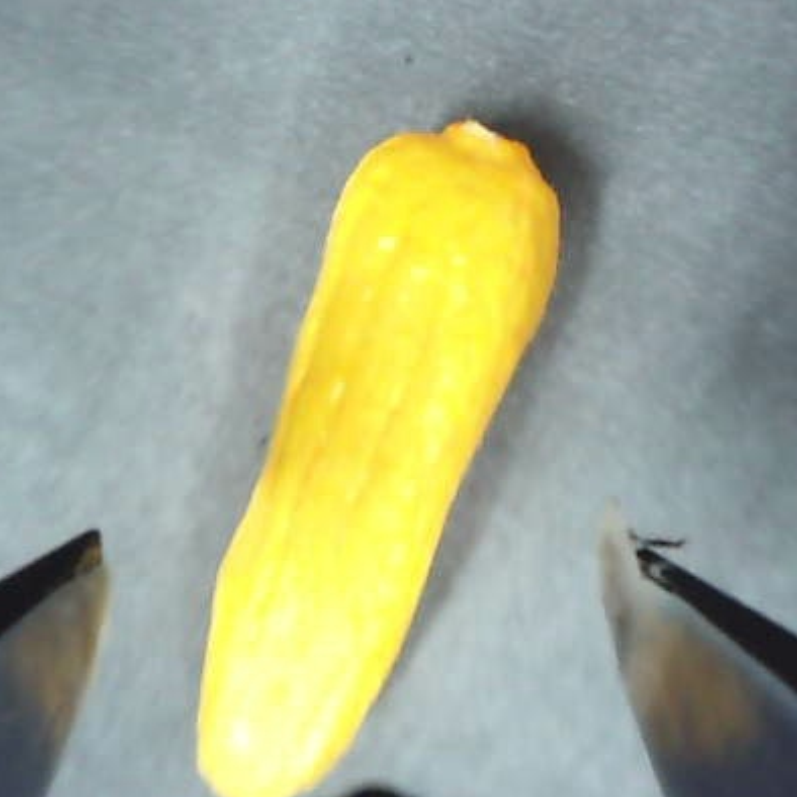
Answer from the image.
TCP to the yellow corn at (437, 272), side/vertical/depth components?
Right: 0.013 m / up: 0.034 m / forward: 0.035 m.
